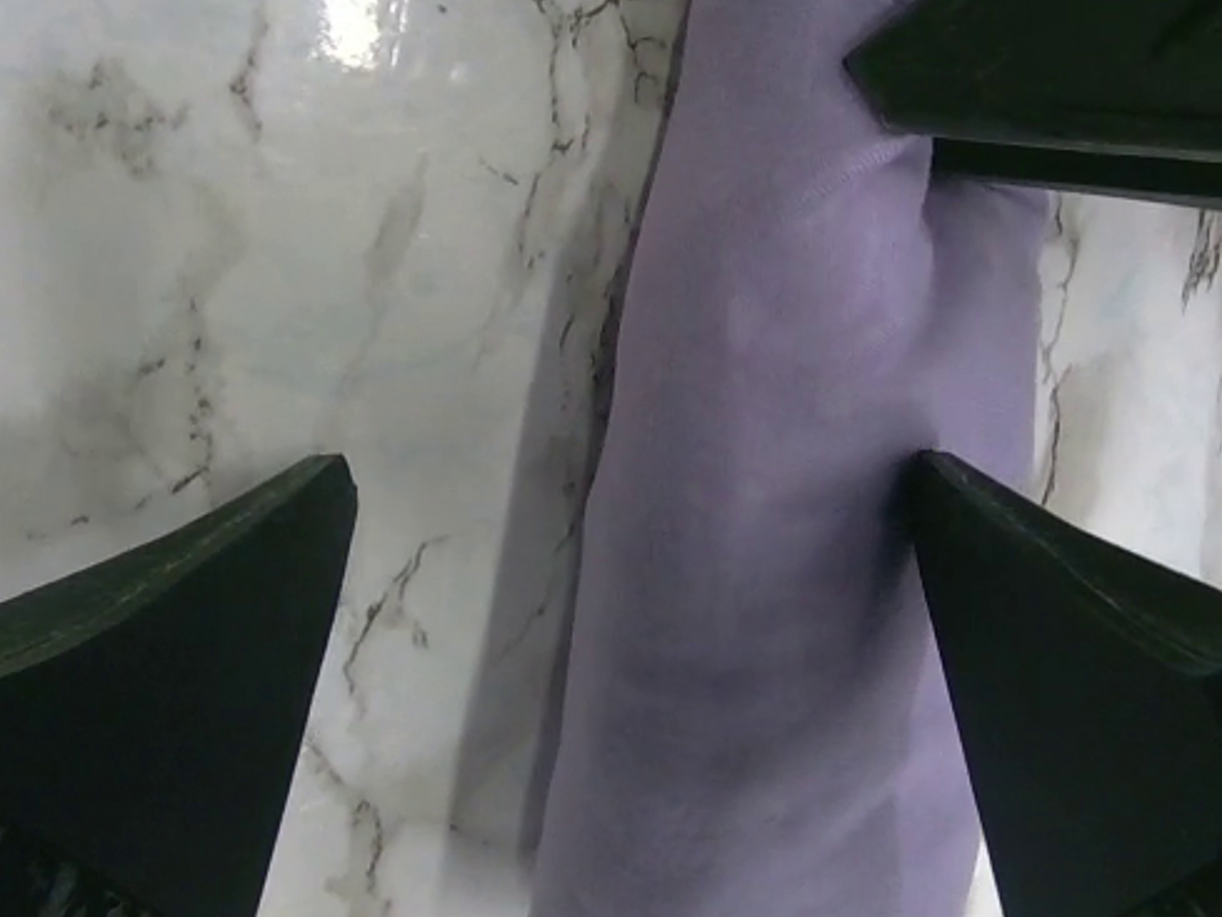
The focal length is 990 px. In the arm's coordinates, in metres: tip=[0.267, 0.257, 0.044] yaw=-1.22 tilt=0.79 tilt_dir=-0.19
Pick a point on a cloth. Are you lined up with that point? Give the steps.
Cloth: pixel (755, 785)
Going straight down, the gripper lands at: (626, 477)
Gap right in the image ≈ 0.009 m
Gap up in the image ≈ -0.043 m
Image right, in the arm's axes = (cos(yaw), sin(yaw)) = (cos(-1.22), sin(-1.22)) = (0.344, -0.939)
Image up, in the arm's axes = (-sin(yaw), cos(yaw)) = (0.939, 0.344)
Move = gap right × image right + gap up × image up = 0.009 × (0.344, -0.939) + (-0.043) × (0.939, 0.344) = (-0.037, -0.023) m
Target = tip + move = (0.267, 0.257) + (-0.037, -0.023) = (0.230, 0.234) m
Distance to move = √((-0.037)² + (-0.023)²) = 0.044 m
Lined up (within 0.02 m)? 0.044 ≥ 0.02, so no
